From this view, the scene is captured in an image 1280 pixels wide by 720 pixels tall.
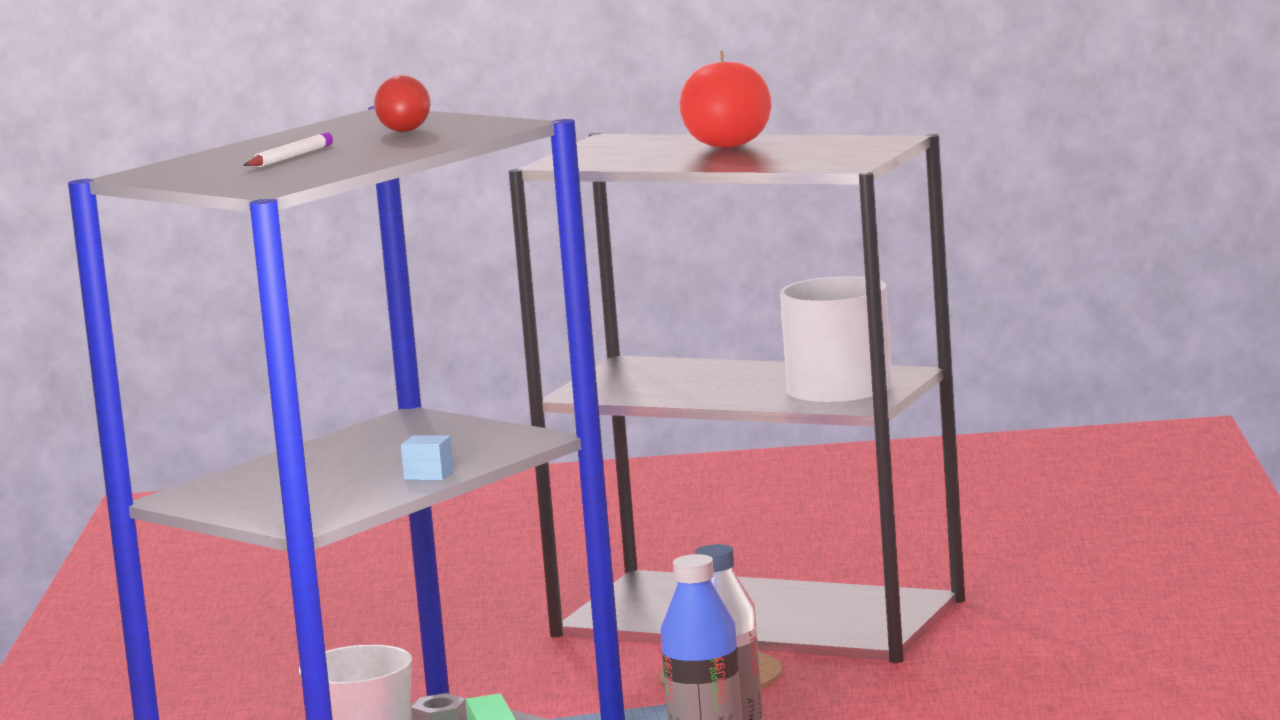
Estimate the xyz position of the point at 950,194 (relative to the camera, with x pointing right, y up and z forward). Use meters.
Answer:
(0.522, 0.278, 5.533)

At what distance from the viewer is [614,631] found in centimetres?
257.4

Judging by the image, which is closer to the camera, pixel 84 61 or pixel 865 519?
pixel 865 519

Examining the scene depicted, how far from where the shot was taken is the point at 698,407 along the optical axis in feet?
9.08

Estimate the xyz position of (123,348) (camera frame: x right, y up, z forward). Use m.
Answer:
(-0.818, 0.018, 5.217)

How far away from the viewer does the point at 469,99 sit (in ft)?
17.32

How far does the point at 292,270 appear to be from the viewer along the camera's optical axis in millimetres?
5262

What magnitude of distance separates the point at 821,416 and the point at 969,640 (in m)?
0.24

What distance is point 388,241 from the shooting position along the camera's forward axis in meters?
2.63

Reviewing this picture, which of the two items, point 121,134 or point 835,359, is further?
point 121,134

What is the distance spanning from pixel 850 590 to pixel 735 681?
0.43 m

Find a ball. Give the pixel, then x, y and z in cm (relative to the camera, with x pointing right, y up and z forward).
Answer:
[402,103], at (-17.8, 19.2, 246.6)

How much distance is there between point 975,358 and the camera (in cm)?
561.0

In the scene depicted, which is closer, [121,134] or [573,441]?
[573,441]

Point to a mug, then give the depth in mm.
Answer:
(830, 339), 2738 mm

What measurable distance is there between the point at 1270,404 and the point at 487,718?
3447mm

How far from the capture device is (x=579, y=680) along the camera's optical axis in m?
2.76

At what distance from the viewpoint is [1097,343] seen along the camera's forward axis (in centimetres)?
566.5

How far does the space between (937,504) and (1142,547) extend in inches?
9.77
